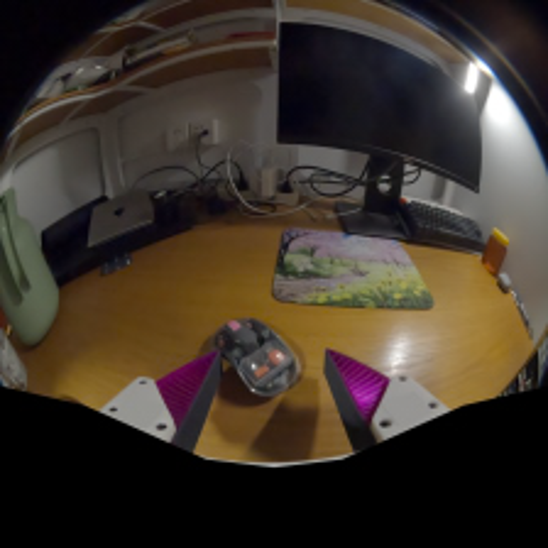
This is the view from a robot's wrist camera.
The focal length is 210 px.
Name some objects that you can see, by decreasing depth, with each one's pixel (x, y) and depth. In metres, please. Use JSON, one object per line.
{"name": "white wall socket", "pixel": [177, 135], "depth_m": 0.522}
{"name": "white wall socket", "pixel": [211, 128], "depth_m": 0.516}
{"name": "silver laptop", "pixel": [130, 211], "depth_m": 0.425}
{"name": "black keyboard", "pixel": [429, 223], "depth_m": 0.407}
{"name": "floral mouse pad", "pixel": [321, 267], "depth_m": 0.341}
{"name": "transparent computer mouse", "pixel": [262, 360], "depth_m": 0.187}

